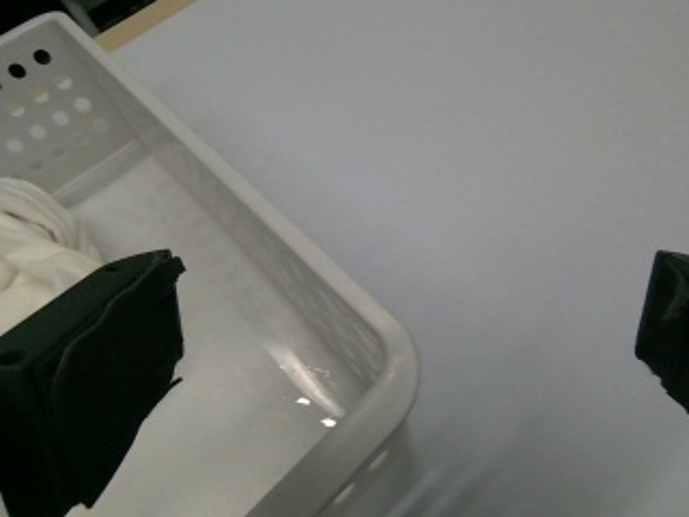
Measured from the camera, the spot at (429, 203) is 230 mm away.
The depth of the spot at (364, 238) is 229 mm.
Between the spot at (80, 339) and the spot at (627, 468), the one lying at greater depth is the spot at (627, 468).
